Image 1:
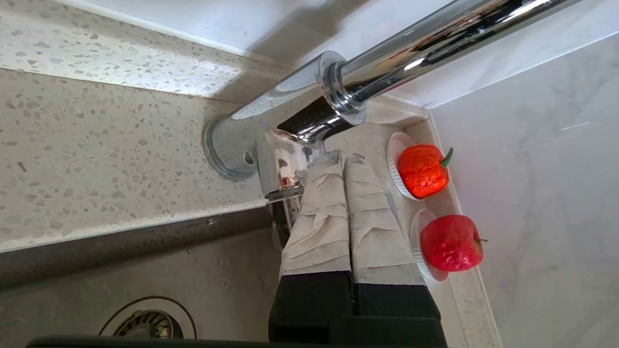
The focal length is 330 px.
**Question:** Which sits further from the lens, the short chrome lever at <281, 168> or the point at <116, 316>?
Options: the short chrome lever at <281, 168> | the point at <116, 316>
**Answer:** the point at <116, 316>

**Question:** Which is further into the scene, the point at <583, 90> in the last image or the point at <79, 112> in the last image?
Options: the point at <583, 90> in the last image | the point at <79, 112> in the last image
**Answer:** the point at <583, 90> in the last image

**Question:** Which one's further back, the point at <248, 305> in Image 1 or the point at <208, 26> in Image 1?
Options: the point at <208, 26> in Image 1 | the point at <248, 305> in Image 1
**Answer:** the point at <248, 305> in Image 1

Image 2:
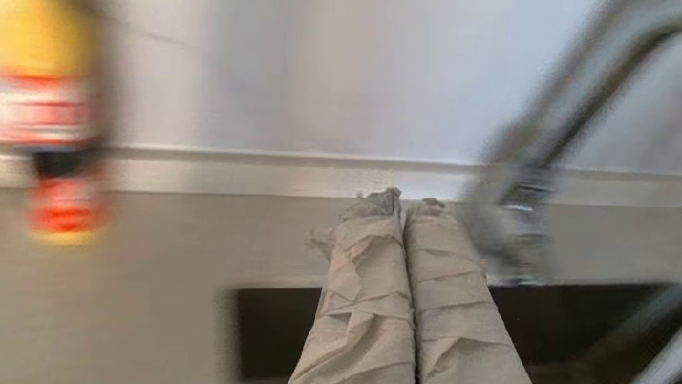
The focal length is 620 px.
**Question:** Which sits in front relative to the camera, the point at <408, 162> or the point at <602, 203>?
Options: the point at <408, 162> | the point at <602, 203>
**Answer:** the point at <408, 162>

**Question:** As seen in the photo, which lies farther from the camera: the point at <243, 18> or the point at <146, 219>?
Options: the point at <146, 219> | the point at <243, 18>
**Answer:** the point at <146, 219>

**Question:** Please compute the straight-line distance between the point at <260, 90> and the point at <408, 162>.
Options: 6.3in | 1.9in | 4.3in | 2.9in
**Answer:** 6.3in

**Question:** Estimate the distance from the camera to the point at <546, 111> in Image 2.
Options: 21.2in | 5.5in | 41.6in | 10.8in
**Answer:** 21.2in

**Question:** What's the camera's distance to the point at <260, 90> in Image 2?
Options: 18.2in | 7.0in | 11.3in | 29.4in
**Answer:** 18.2in

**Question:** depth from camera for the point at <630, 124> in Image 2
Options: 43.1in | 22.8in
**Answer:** 22.8in

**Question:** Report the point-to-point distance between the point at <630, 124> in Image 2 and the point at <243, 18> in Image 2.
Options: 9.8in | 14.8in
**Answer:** 14.8in

